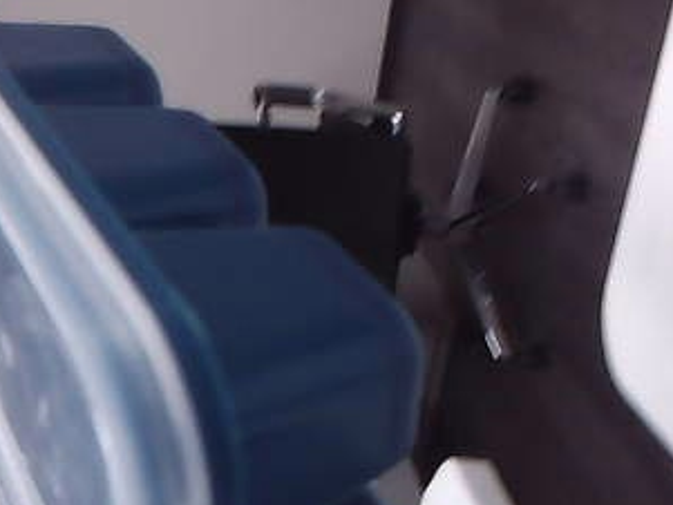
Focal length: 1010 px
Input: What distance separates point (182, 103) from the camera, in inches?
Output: 125 inches.
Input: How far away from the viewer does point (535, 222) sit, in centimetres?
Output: The depth is 225 centimetres.
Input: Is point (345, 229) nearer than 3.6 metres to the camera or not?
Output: yep
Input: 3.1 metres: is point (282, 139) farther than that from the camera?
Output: nope
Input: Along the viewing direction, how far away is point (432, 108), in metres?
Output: It's about 2.92 metres away.
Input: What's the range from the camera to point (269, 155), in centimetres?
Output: The depth is 196 centimetres.
